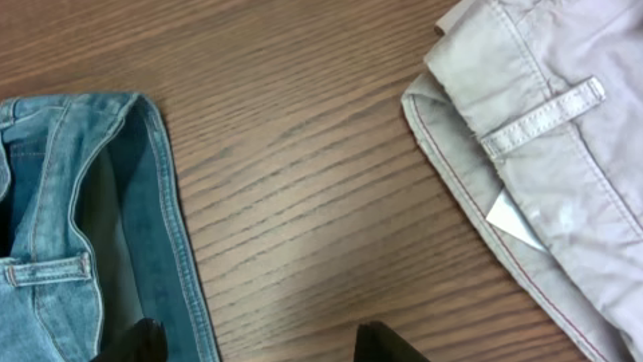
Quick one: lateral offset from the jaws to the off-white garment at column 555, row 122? Right: 13.6 cm.
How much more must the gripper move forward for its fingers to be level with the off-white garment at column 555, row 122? 12.1 cm.
